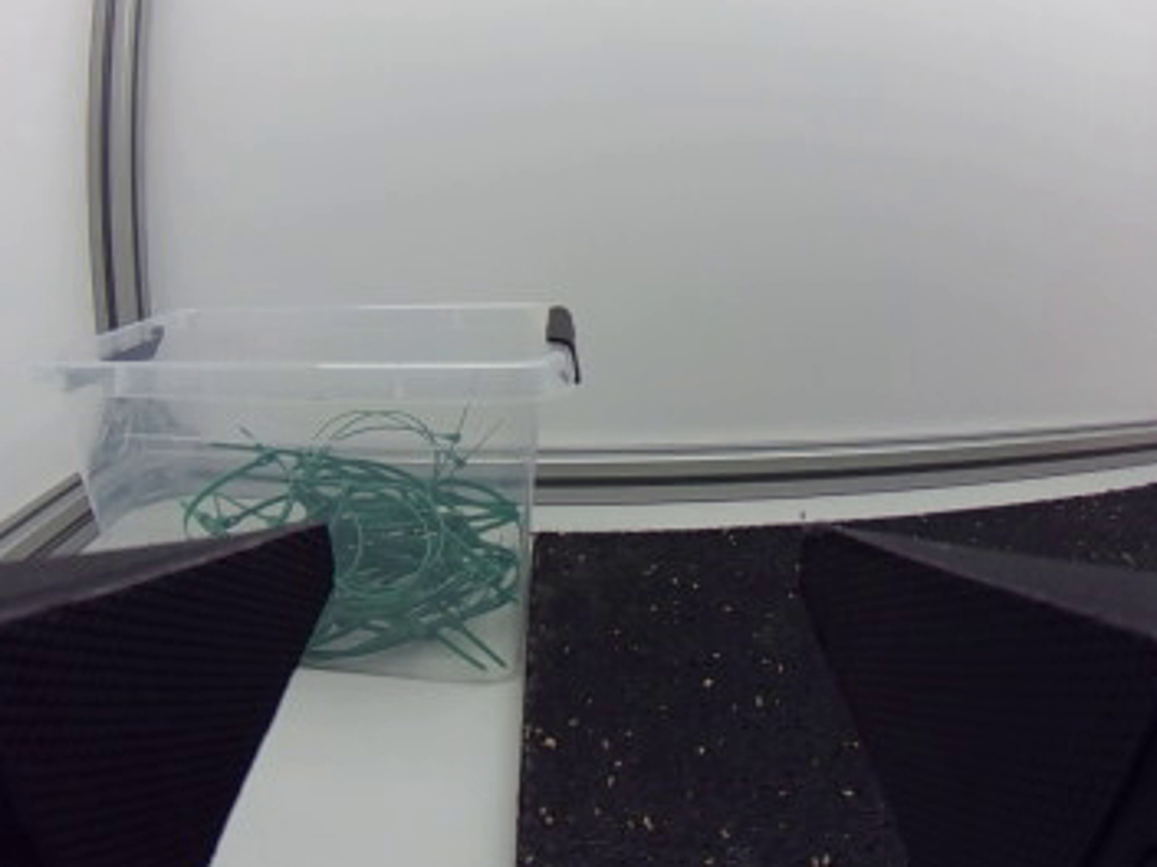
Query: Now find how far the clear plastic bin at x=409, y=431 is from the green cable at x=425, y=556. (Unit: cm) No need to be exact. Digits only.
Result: 7
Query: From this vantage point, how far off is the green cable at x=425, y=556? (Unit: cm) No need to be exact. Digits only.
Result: 34
